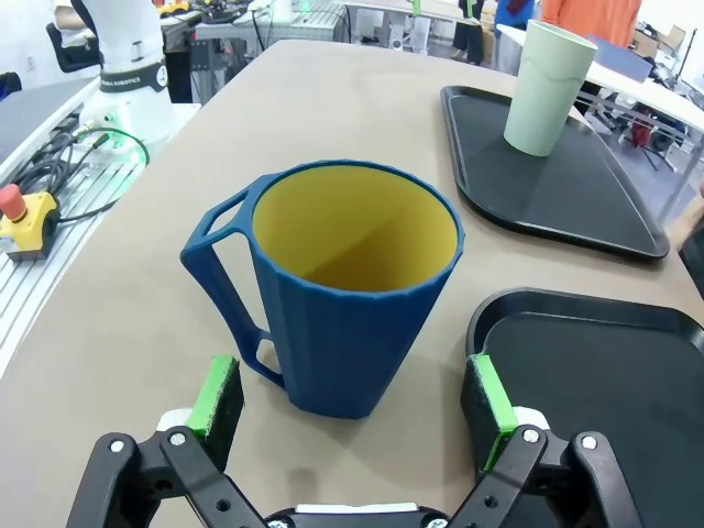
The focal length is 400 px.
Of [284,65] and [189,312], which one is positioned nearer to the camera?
[189,312]

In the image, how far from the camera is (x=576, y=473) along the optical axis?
0.077m

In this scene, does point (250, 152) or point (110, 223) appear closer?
point (110, 223)

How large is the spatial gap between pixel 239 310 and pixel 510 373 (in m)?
0.168

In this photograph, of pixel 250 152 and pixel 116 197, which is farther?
pixel 116 197

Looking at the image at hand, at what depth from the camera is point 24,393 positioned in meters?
0.184

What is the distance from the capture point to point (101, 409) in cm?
18.9

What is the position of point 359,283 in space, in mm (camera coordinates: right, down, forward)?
(3, 6, 210)

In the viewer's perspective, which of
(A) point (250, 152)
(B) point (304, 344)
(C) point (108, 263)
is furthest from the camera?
(A) point (250, 152)

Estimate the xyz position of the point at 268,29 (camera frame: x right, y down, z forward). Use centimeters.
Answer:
(-34.2, -99.4, 138.6)

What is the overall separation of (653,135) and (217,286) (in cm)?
384.6

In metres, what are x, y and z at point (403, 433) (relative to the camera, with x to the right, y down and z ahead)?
(0.027, 0.088, 0.204)

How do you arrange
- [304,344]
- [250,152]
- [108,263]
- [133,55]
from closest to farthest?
[304,344]
[108,263]
[250,152]
[133,55]

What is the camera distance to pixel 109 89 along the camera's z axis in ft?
1.748

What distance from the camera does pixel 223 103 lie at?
467mm

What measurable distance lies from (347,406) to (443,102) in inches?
17.58

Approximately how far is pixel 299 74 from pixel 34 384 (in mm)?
544

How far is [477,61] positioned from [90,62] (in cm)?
351.2

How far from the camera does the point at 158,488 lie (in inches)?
3.30

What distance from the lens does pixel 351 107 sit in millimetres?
482

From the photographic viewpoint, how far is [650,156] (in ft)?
8.862

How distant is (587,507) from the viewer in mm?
68

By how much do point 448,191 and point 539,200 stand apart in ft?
0.330
